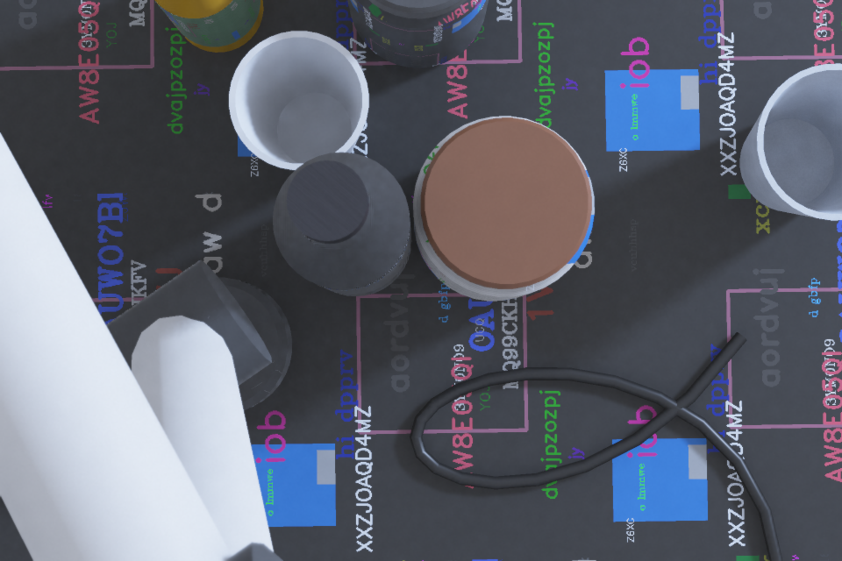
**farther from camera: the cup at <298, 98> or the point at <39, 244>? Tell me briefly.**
Looks like the cup at <298, 98>.

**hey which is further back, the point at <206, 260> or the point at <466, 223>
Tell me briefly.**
The point at <206, 260> is further.

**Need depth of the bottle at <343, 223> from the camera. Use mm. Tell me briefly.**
I'd estimate 515 millimeters.

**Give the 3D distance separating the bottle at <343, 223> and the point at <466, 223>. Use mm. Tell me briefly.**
My estimate is 123 millimeters.

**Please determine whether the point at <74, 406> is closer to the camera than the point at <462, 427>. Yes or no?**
yes

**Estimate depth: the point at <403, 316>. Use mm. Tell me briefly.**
About 744 millimeters from the camera.

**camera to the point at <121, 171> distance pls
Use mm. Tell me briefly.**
I'd estimate 747 millimeters.

